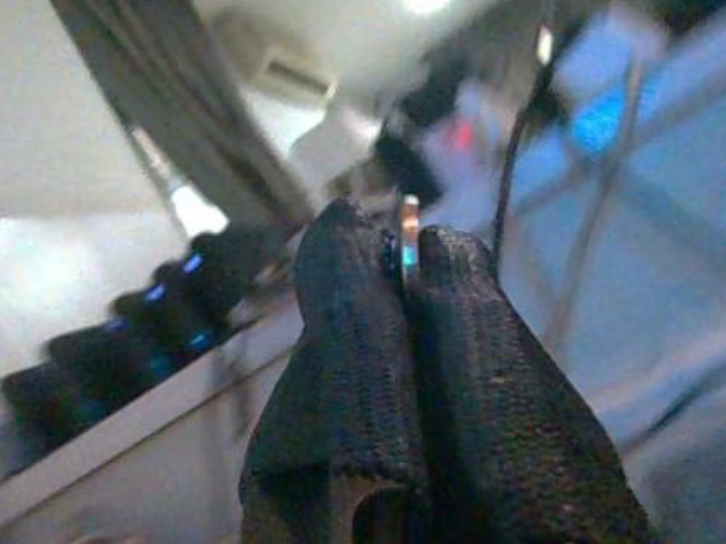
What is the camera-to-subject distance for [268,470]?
0.204ft

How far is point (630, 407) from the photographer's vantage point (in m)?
0.534

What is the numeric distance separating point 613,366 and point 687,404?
0.185 ft

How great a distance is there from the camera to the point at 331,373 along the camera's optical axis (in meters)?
0.066

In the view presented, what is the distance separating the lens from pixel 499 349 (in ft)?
0.226

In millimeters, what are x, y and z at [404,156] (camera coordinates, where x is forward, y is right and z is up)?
(632, 38, 106)

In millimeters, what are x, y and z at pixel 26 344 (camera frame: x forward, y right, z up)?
(932, -457, -99)

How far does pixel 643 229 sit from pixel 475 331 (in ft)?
1.573

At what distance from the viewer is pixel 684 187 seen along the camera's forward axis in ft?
1.631

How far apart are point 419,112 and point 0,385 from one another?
1.854 ft

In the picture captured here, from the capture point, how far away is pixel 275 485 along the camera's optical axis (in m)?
0.062

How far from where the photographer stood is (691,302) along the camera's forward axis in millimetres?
514

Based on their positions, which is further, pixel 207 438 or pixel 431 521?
pixel 207 438

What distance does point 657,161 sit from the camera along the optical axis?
501 mm

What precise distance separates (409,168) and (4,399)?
53.4 centimetres

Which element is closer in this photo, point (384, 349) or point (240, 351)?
point (384, 349)

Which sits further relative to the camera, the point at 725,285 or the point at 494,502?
the point at 725,285
